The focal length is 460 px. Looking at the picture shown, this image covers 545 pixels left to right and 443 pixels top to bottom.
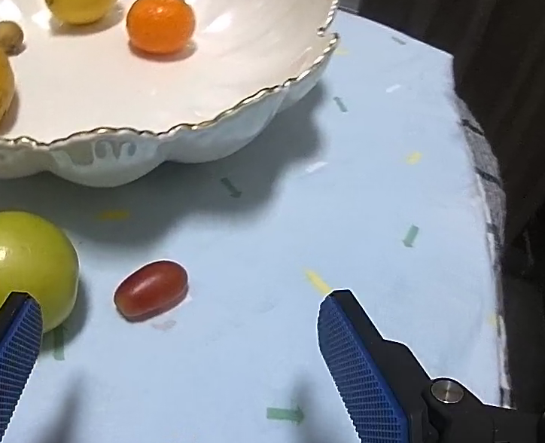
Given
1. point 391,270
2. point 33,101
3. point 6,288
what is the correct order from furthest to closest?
point 33,101
point 391,270
point 6,288

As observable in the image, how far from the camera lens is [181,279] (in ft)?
0.59

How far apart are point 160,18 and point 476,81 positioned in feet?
1.69

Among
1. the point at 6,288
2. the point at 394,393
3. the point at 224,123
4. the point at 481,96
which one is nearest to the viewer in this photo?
the point at 394,393

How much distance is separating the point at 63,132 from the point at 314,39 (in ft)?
0.47

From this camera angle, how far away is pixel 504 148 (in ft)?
2.22

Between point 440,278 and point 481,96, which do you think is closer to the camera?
point 440,278

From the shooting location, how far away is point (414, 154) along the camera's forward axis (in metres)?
0.27

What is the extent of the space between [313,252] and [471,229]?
0.09 meters

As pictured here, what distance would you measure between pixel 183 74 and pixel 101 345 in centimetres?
17.9

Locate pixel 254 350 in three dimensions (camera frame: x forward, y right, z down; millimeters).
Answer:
(176, -6, 50)

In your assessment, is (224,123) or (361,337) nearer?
(361,337)

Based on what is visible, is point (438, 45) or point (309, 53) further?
point (438, 45)

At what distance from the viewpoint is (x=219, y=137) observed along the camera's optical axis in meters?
0.18

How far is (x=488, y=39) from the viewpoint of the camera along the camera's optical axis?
22.11 inches

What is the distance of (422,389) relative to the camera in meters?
0.08

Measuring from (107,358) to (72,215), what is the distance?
72mm

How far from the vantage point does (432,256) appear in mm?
219

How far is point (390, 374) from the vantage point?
88 mm

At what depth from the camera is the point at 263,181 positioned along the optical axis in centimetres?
23.6

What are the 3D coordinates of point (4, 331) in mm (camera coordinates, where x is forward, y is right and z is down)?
(87, -57, 25)

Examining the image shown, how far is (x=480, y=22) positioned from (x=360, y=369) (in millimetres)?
602

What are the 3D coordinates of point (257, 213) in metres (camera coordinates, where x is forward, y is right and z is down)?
(0.221, -0.007, -0.004)
